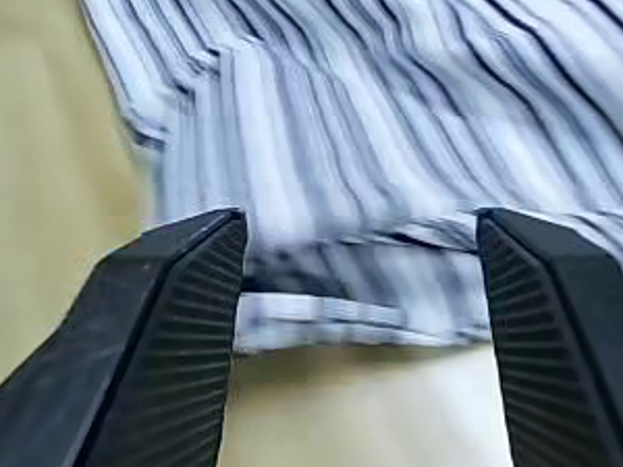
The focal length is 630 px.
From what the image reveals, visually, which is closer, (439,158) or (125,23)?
(439,158)

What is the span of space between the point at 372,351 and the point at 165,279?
8.8 centimetres

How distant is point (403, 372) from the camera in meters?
0.149

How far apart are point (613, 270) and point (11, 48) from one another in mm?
253

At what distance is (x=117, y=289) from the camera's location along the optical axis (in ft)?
0.240

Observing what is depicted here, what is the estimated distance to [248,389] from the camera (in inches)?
6.05

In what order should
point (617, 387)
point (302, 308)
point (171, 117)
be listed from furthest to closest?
1. point (171, 117)
2. point (302, 308)
3. point (617, 387)

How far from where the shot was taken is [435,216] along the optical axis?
160 millimetres

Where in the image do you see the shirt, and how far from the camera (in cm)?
(439,7), 20.3 cm

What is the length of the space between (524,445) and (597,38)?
14.2cm

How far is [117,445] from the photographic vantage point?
0.061 m

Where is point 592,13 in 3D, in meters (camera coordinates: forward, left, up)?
(0.186, -0.088, 0.069)

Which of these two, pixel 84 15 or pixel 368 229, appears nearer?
pixel 368 229

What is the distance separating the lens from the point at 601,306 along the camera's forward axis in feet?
0.209

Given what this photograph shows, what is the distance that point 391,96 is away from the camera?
19.1 cm

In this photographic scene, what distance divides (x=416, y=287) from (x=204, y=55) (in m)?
0.118

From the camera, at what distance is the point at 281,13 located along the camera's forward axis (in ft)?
0.732

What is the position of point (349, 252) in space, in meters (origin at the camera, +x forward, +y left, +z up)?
(0.158, -0.010, -0.005)
